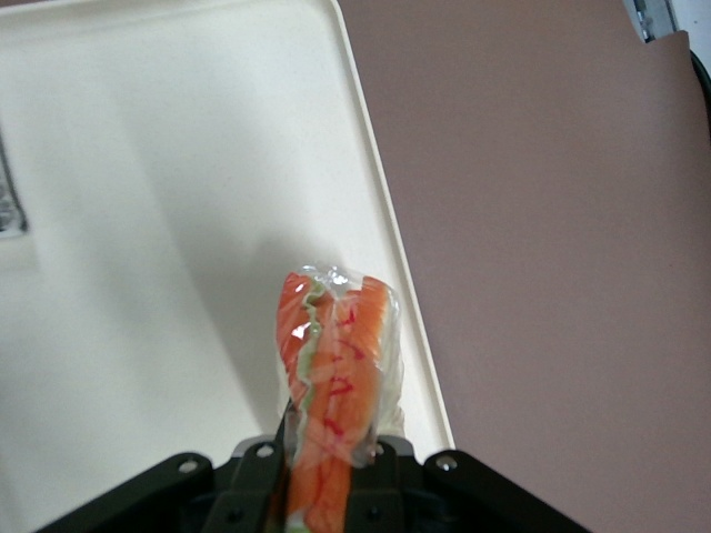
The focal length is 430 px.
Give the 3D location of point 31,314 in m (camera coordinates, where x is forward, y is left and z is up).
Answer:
(0.233, 0.181, -0.026)

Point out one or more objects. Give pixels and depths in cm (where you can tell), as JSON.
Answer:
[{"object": "tray", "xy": [146, 222], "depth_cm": 24.3}, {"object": "small clear-wrapped wedge sandwich", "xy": [332, 382]}]

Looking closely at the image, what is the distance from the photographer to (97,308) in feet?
0.785

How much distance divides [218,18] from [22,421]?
0.253 metres

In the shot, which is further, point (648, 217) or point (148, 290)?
point (648, 217)

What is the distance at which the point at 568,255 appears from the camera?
0.290m

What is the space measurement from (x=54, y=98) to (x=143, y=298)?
120 mm

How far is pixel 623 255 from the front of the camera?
29.8cm

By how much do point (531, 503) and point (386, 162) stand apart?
0.700 ft

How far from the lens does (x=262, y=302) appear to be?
0.837 ft

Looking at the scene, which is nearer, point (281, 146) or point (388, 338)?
point (388, 338)

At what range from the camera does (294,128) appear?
256 mm

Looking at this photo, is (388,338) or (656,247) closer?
(388,338)

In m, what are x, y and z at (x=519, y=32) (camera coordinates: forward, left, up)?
(0.280, -0.105, 0.155)

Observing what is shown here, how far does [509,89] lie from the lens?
0.918 feet

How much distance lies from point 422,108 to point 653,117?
0.171 metres

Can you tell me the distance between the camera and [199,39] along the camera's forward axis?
0.246 meters

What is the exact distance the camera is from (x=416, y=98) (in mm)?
269
